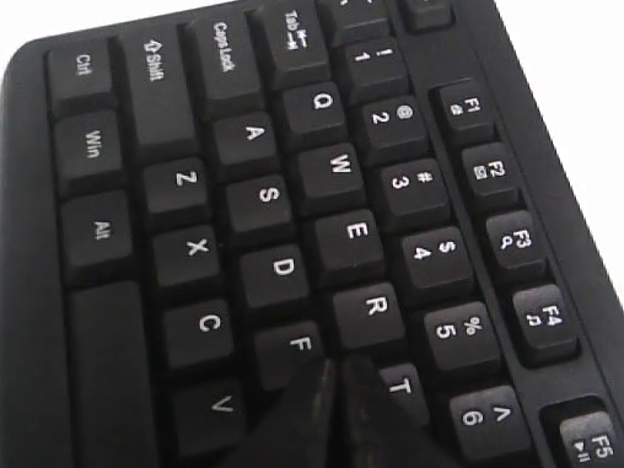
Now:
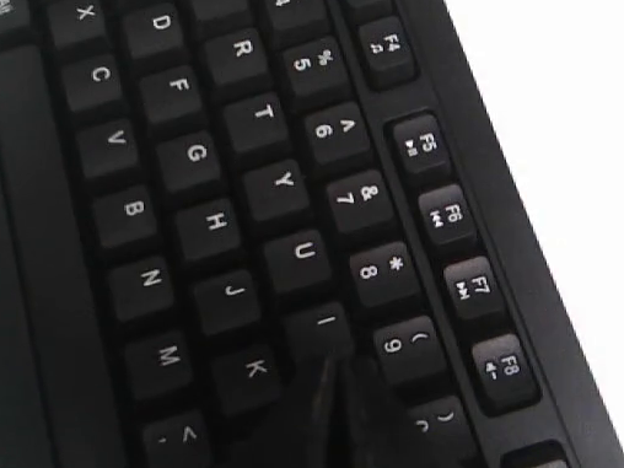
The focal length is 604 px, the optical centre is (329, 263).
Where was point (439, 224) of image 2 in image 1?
out of view
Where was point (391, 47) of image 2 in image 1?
[550, 319]
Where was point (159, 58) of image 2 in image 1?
[278, 307]
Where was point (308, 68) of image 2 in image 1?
[453, 335]
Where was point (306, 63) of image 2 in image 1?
[450, 329]
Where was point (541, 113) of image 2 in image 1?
out of view
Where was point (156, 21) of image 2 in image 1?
[278, 263]
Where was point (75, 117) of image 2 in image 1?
[175, 372]
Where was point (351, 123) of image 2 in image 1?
[506, 411]
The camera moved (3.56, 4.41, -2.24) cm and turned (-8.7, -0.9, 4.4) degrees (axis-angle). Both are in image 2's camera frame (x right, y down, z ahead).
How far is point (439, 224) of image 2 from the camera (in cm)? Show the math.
Same point in image 1: out of view, so can't triangulate
Depth by eye ≈ 14.7 cm
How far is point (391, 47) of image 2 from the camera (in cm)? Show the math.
Same point in image 1: (550, 319)
Lens distortion: small
Corrected for the turn = (550, 319) rotated by (8.7, 0.9, -4.4) degrees = (561, 210)
Parallax in x = 561 - 391 = 170 px
Pixels from centre = 561 - 329 = 232 px
Depth = (focal length · move right - pixels from centre · move ahead) / parallax = (604 · 3.56 - 232 · (-2.24)) / 170 = (2150.24 - (-519.68)) / 170 = 2669.92 / 170 = 15.7 cm
